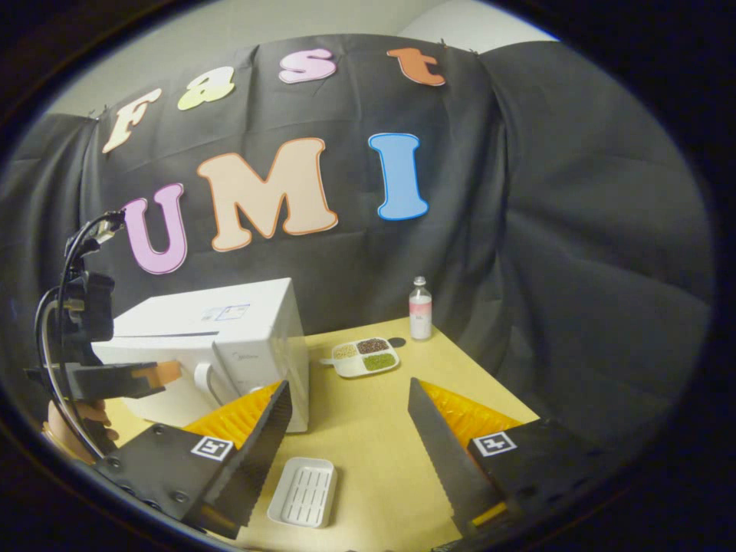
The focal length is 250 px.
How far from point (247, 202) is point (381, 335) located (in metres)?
0.565

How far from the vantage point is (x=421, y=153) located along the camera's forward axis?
64.0cm

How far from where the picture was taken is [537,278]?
0.697 meters

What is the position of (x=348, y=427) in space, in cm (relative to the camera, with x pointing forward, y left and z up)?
(36.2, 3.0, -30.7)

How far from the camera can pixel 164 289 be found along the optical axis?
584mm

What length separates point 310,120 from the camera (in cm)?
54.6

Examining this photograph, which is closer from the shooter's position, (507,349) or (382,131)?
(382,131)

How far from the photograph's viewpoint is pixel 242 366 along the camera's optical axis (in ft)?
0.887

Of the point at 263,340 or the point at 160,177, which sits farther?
the point at 160,177

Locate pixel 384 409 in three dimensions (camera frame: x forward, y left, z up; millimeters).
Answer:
(404, -36, -285)

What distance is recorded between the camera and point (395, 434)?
1.102 feet

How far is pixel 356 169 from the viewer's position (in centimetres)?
61.6

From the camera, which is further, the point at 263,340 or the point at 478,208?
the point at 478,208

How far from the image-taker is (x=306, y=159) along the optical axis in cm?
57.6

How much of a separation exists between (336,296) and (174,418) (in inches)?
22.35

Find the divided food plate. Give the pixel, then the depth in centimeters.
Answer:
(363, 356), 57.9 centimeters

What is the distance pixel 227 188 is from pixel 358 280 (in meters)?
0.481

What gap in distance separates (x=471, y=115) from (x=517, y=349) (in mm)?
1017
